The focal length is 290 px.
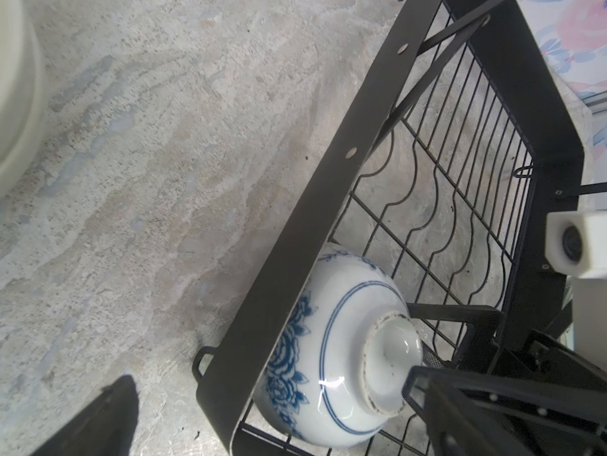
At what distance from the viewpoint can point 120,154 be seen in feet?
0.522

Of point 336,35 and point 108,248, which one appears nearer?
point 108,248

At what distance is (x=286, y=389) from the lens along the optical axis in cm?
14.1

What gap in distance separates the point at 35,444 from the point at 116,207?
11.5 cm

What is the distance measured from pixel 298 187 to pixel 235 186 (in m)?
0.051

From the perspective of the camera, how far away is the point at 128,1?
16.5 cm

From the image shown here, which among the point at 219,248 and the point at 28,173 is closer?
the point at 28,173

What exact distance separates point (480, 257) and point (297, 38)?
0.306 meters

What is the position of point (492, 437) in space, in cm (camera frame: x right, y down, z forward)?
(4.3, 4.5, 7.2)

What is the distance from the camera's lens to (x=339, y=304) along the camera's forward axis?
15.1 centimetres

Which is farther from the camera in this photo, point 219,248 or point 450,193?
point 450,193

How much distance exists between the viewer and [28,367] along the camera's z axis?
0.133 m

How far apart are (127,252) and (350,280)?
0.413 feet

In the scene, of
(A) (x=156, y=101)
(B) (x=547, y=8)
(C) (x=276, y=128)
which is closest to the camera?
(A) (x=156, y=101)

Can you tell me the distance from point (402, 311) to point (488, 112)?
1.131ft

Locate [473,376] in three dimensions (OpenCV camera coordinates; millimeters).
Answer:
(72, 60, 133)

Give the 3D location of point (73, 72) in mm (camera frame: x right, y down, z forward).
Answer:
(-125, -79, 148)

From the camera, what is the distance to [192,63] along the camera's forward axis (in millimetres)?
185

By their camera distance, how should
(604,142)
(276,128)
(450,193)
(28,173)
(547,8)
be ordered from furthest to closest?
(604,142), (547,8), (450,193), (276,128), (28,173)

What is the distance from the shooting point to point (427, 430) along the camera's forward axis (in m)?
0.097

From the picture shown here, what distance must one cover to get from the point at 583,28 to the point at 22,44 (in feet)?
2.343

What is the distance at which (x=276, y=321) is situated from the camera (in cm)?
13.3

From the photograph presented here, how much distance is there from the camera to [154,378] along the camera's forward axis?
164mm
